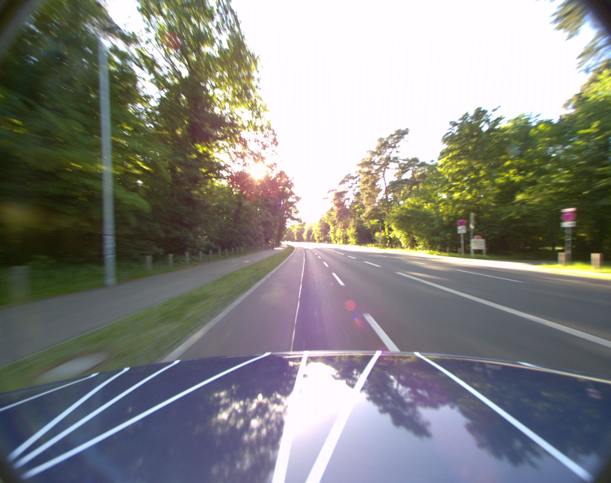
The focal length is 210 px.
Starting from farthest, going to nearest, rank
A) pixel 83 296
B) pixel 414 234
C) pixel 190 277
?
pixel 414 234 > pixel 190 277 > pixel 83 296

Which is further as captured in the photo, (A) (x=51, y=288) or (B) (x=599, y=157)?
(B) (x=599, y=157)

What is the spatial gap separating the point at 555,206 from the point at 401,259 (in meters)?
14.0

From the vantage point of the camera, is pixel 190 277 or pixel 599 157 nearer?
pixel 190 277

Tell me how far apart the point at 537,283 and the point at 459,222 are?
14.3m

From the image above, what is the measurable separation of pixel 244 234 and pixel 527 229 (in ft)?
101

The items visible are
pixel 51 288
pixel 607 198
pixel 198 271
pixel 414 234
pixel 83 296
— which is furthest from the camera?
pixel 414 234

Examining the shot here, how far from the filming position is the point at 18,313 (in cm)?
505

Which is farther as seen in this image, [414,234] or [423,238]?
[414,234]

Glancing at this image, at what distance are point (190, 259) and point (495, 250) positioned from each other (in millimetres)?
27864

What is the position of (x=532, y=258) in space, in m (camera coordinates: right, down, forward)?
(19.08, 1.25, 18.11)

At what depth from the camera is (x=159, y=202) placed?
1276cm

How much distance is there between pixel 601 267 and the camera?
12.1 meters

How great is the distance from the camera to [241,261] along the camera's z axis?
18206 mm

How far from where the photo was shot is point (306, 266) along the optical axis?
45.5ft

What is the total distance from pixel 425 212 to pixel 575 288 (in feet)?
82.6

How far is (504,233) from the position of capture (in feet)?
63.3

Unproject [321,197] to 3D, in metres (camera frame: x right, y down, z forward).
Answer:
(5.28, -16.25, 75.56)

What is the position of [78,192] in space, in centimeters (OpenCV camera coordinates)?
(-854, -193, 804)

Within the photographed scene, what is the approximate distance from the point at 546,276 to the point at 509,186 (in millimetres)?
22228

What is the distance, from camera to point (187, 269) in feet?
41.7

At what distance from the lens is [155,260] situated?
14543mm

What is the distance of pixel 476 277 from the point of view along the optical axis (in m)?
8.87
